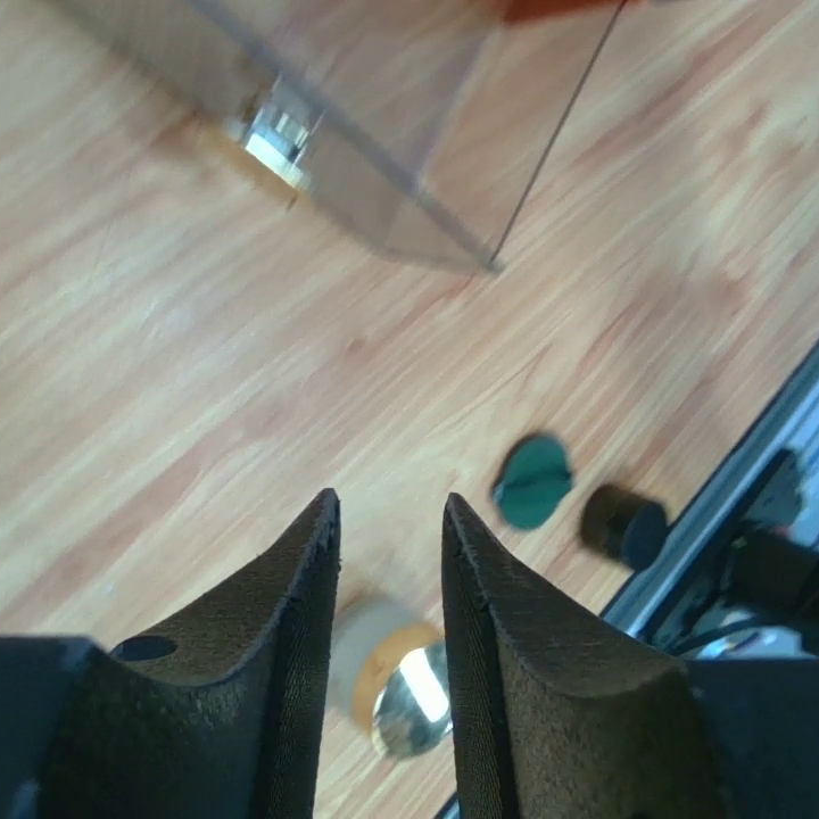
- If this image were mirrored left-to-right, would the compact at (407, 684) then be to the left or right of the jar at (625, 523)?
- right
- With image x growing to the right, if the target is the compact at (407, 684) and the gripper is at the jar at (625, 523), is the error (target x minus gripper x) negative or positive?
- negative
